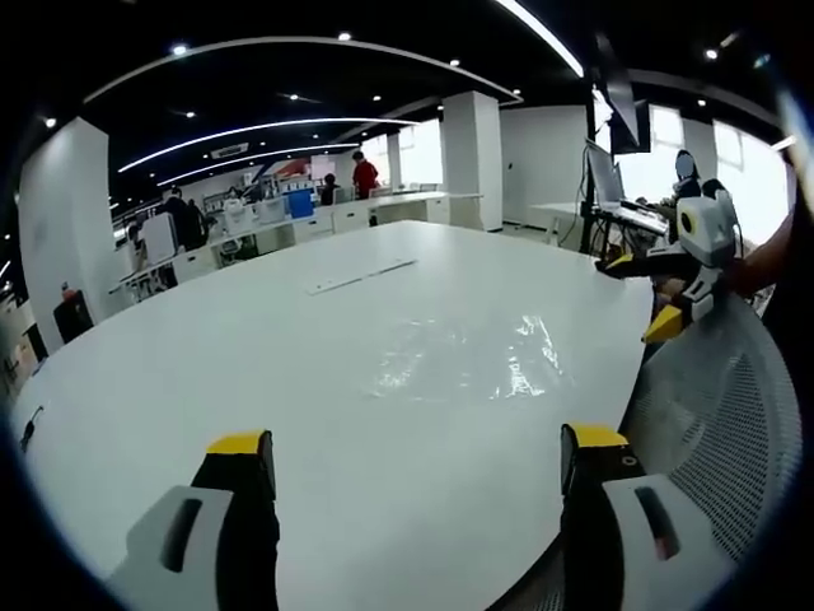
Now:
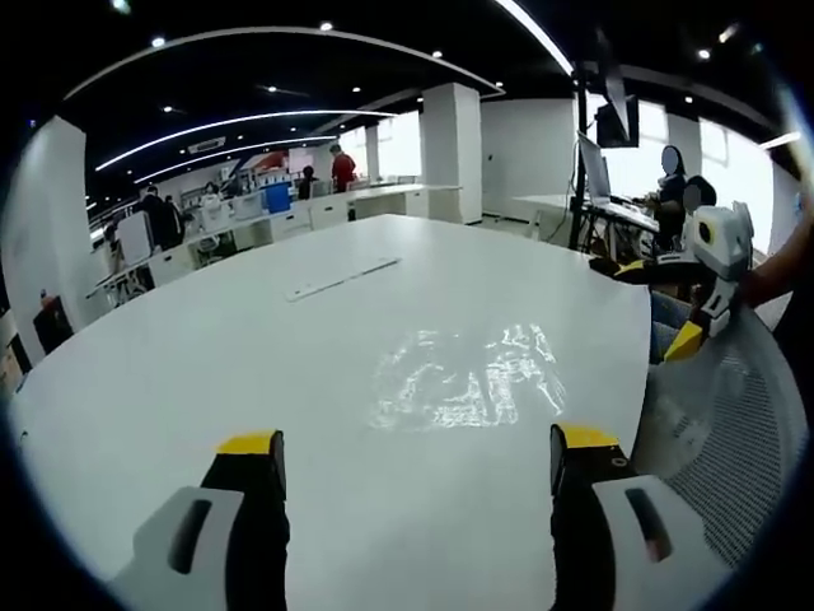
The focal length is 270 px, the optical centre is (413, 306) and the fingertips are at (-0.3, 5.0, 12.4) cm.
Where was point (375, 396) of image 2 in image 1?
[384, 390]
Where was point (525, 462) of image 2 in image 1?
[529, 460]
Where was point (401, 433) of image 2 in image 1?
[409, 426]
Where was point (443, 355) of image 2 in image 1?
[452, 350]
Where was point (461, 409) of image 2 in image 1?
[467, 403]
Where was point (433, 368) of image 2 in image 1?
[441, 362]
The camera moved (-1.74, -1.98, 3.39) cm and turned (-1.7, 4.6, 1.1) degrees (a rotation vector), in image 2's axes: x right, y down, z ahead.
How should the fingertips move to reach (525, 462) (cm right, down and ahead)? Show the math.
In image 1: (529, 460)
Lens distortion: too large to triangulate
Depth by eye ≈ 19.8 cm
Right of the camera ≈ 10.1 cm
Down from the camera ≈ 14.1 cm
Offset = (right, down, depth) − fingertips = (10.1, 14.1, 19.8) − (-0.3, 5.0, 12.4) = (10.4, 9.1, 7.4) cm
Would the fingertips close on that exact spot? no
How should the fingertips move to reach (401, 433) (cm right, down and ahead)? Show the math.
In image 1: (409, 426)
Lens distortion: too large to triangulate
Depth by eye ≈ 24.0 cm
Right of the camera ≈ -1.2 cm
Down from the camera ≈ 12.3 cm
Offset = (right, down, depth) − fingertips = (-1.2, 12.3, 24.0) − (-0.3, 5.0, 12.4) = (-0.9, 7.3, 11.6) cm
Would the fingertips close on that exact spot? no
